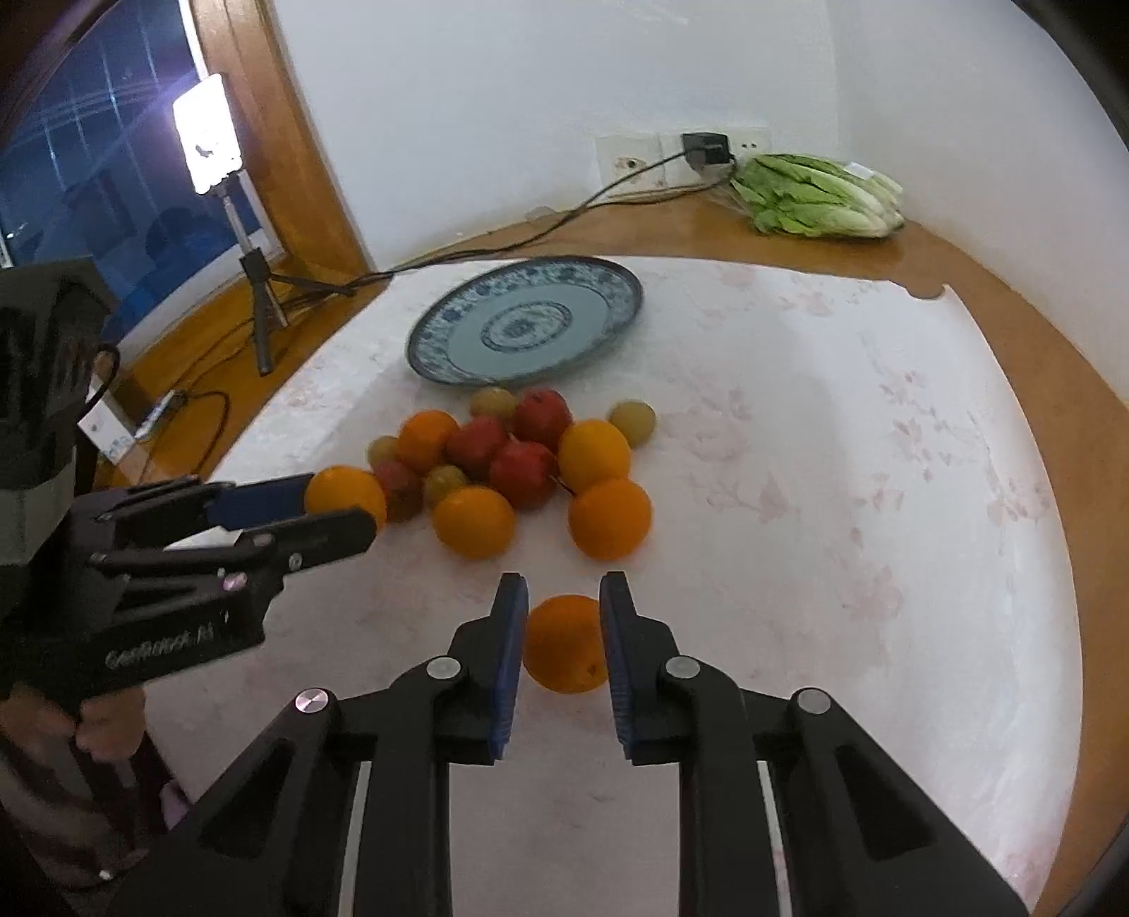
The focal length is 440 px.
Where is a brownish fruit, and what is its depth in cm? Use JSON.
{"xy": [401, 485], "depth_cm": 20.4}
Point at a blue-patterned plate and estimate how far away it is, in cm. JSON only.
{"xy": [530, 319], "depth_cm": 31.1}
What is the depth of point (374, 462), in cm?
22.9
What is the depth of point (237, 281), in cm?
44.8
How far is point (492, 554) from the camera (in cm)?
18.5
